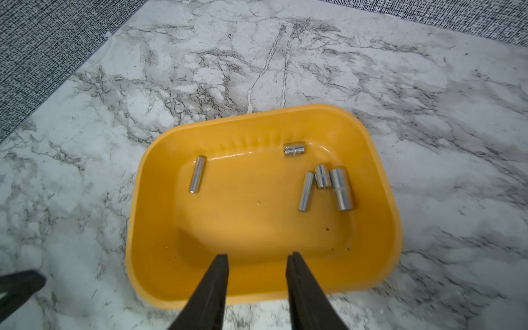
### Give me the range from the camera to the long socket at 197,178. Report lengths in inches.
About 9.6 inches.

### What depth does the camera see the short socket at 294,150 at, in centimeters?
About 24.0 centimeters.

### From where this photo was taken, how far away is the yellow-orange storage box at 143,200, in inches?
About 7.6 inches.

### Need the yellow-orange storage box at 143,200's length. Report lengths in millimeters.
About 243 millimeters.

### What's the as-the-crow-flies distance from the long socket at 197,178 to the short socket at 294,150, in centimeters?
About 13.3 centimeters.

